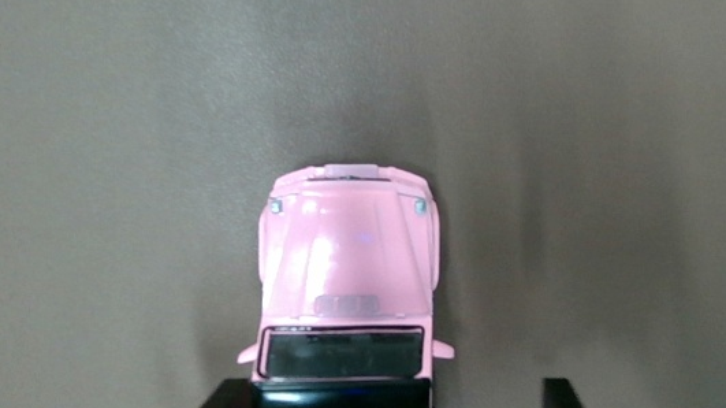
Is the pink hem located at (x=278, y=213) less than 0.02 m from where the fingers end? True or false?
The camera can't see the pink hem from here.

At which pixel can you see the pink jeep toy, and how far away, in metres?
(x=347, y=270), 0.14 m

